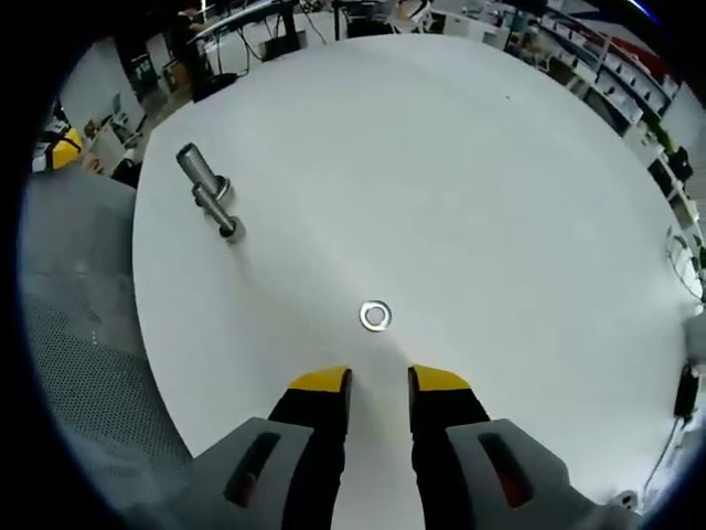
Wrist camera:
The z-distance from the camera to the spot at (402, 267) is 15.4 cm.
Looking at the spot at (349, 155) and the spot at (235, 327), what sits nearer the lens is the spot at (235, 327).
Looking through the camera, the spot at (246, 97) is about 27.5 cm away.
From the viewpoint of this photo, the spot at (424, 130) is 21.5 cm away.
The photo places the spot at (361, 367) at a depth of 12.9 cm.
In this image, the depth of the spot at (257, 281) is roughly 15.1 cm.
The distance from the spot at (361, 367) to the spot at (349, 155) is 17.6 cm.
